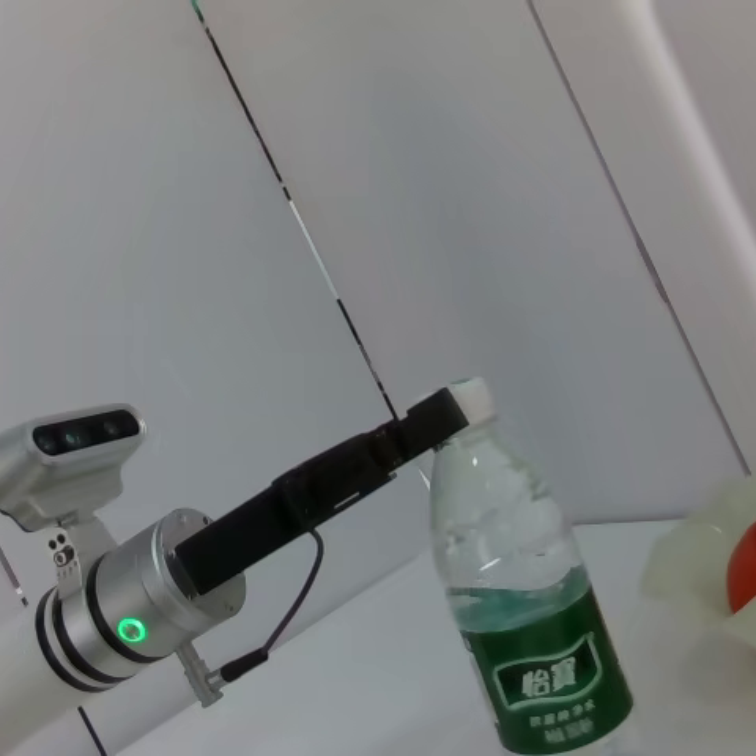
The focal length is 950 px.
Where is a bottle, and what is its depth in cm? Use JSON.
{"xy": [511, 566], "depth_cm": 37.2}
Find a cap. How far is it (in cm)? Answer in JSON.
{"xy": [471, 392], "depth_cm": 38.6}
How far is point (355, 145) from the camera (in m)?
0.899
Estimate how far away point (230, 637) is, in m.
0.948
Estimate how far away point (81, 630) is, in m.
0.421
